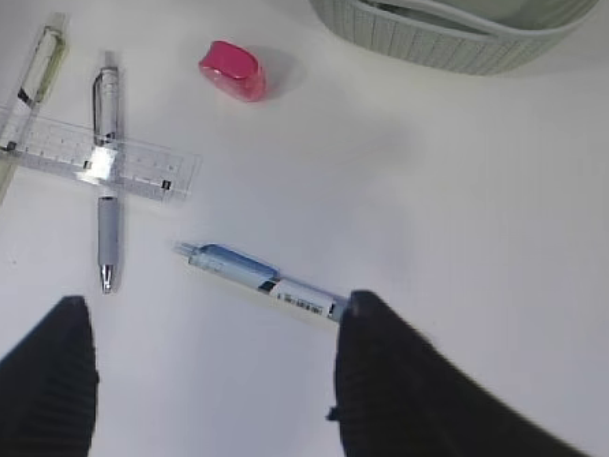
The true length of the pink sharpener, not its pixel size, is 0.042 m.
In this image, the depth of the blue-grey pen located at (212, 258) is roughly 0.379 m.
